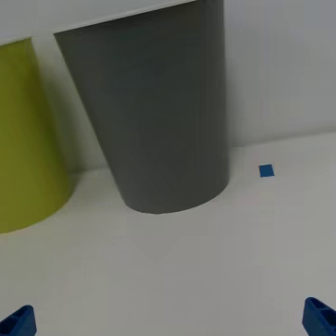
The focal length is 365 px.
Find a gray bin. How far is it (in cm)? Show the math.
Pixel: (162, 114)
Edges: (138, 13), (184, 209)
Size in the image = sqrt((184 - 138)**2 + (209 - 13)**2) = 201 px
Physical size ~ 22.9 cm
Depth = focal length * physical size / size in the image = 365 * 22.9 / 201 = 41.6 cm
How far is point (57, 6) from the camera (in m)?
0.507
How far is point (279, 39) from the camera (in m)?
0.521
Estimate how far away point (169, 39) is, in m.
0.353
